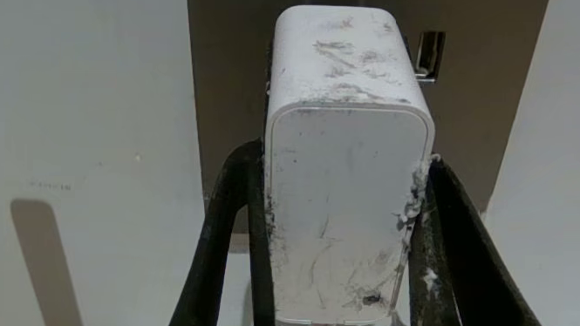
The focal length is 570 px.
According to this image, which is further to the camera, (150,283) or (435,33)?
(150,283)

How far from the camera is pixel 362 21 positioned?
12.7cm

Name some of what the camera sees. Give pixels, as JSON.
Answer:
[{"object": "adapter", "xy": [346, 196]}]

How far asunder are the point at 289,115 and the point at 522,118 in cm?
9.9

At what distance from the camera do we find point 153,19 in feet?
0.505

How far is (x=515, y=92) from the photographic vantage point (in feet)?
0.508

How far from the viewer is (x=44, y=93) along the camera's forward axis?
16.6cm

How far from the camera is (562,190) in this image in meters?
0.184

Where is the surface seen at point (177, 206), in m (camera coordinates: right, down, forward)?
(-0.037, 0.014, 0.184)

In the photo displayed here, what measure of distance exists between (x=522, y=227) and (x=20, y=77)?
0.550 ft

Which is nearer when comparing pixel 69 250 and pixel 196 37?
pixel 196 37

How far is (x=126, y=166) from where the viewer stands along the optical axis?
6.98 inches

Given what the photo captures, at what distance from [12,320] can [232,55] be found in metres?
0.146

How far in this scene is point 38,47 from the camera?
15.9 centimetres

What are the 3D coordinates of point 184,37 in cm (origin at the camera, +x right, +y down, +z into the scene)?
(-2.9, -3.5, 15.6)

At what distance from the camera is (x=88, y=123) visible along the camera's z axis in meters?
0.170

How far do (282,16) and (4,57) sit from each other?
0.085m
